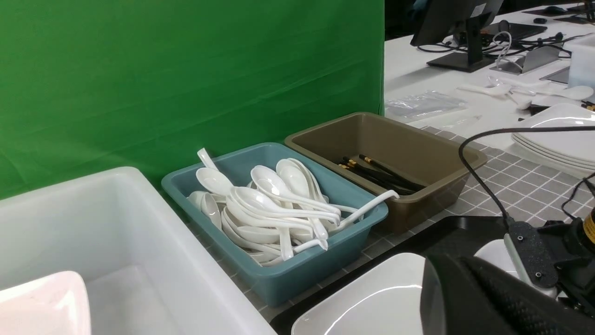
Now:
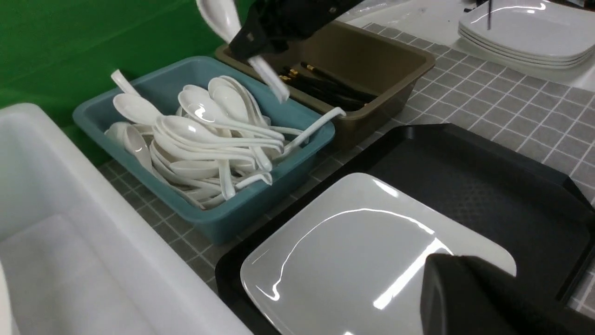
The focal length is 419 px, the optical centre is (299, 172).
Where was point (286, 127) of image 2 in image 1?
[342, 205]
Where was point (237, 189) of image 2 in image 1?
[295, 252]
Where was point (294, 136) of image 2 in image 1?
[350, 213]
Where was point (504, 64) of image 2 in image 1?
[559, 168]
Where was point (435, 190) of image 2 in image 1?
hidden
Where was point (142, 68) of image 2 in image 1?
[222, 148]
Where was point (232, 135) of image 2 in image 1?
[293, 207]
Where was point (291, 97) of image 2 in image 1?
[348, 179]
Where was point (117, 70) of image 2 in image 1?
[202, 149]
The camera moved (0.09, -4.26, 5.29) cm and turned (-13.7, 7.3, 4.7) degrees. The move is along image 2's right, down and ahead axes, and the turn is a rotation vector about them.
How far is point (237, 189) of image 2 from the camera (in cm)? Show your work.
Same point in image 1: (295, 252)
Lens distortion: small
Without the rotation = (295, 252) rotated by (13.7, -7.3, -4.7) degrees = (244, 153)
Parallax in y = 153 - 189 = -36 px
Pixels from centre = 153 - 172 = -19 px
Depth = (focal length * move down - pixels from centre * move ahead) / parallax = (419 * (-4.26) - (-19) * 5.29) / (-36) = (-1784.94 - (-100.51)) / (-36) = -1684.43 / (-36) = 46.8 cm
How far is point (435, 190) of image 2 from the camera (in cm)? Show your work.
Same point in image 1: hidden, so can't triangulate
Estimated depth: about 57.3 cm
